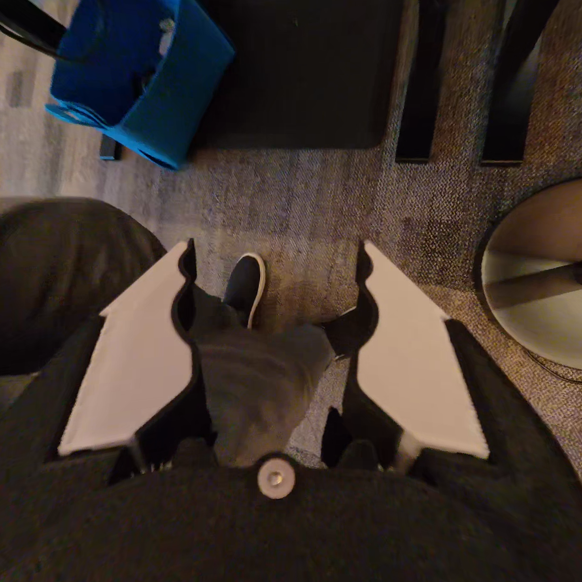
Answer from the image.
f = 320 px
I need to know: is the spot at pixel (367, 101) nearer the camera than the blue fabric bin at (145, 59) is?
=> Yes.
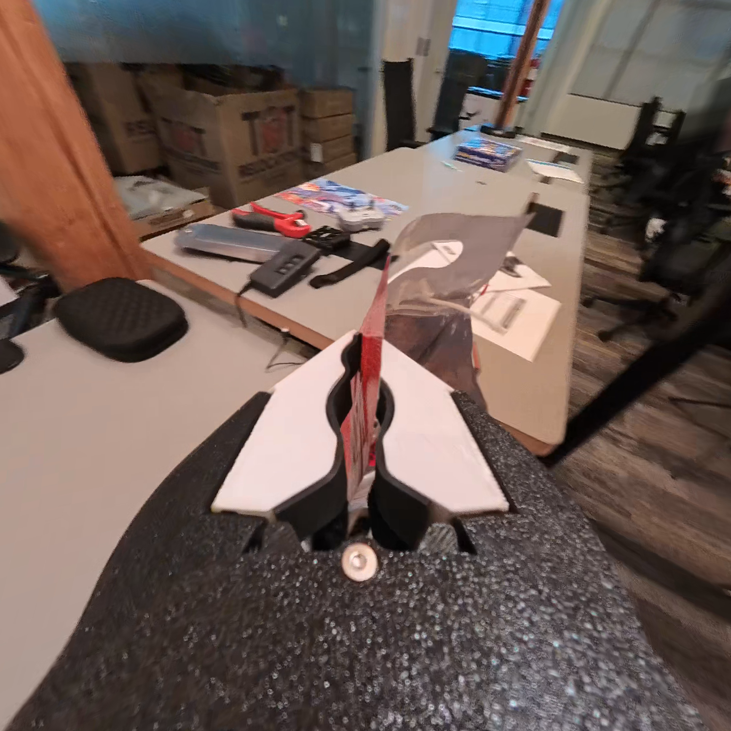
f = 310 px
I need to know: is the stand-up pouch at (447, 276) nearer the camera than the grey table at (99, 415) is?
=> Yes.
